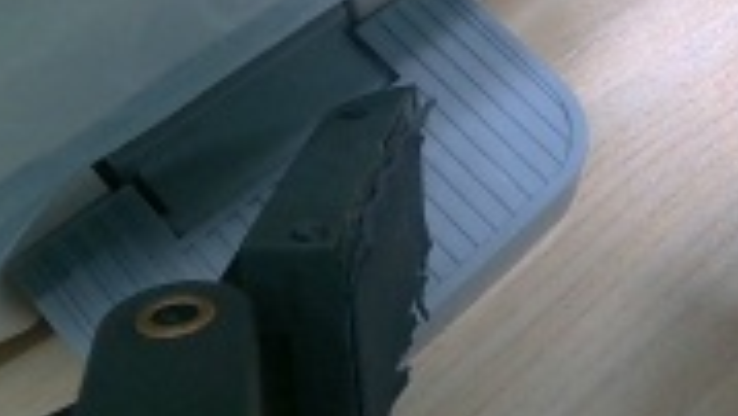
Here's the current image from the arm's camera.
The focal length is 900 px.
farther from lens, point (727, 356) or point (711, 35): Point (711, 35)
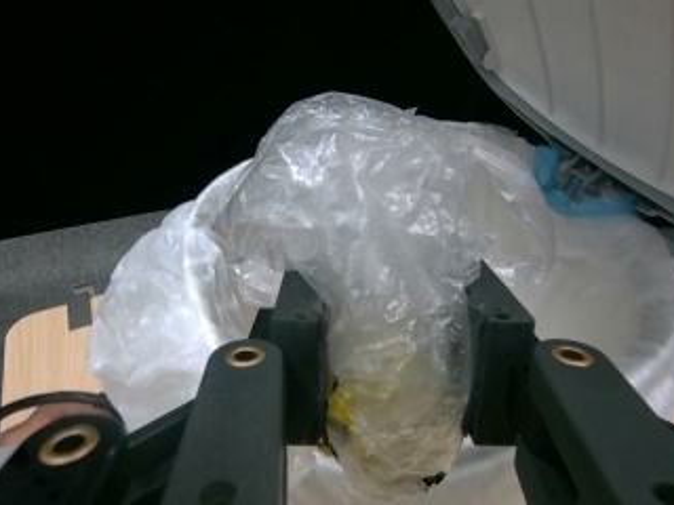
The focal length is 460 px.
farther from lens, point (333, 325) or point (66, 320): Point (66, 320)
